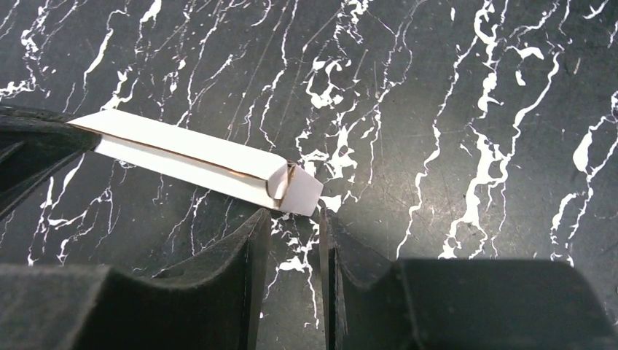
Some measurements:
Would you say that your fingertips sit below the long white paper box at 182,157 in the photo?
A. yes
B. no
A
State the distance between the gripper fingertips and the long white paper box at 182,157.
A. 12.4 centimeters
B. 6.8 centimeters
B
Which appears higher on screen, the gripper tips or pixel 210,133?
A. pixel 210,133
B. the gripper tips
A
